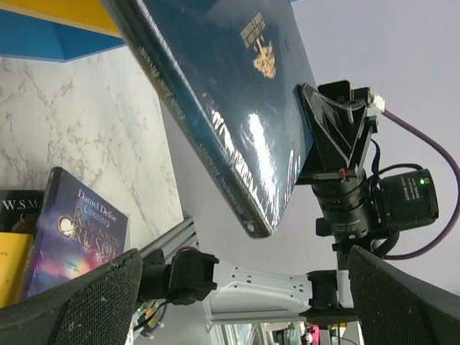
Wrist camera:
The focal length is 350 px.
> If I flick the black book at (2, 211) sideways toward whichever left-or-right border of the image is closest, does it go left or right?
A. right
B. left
B. left
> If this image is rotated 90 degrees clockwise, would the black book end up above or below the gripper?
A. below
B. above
B. above
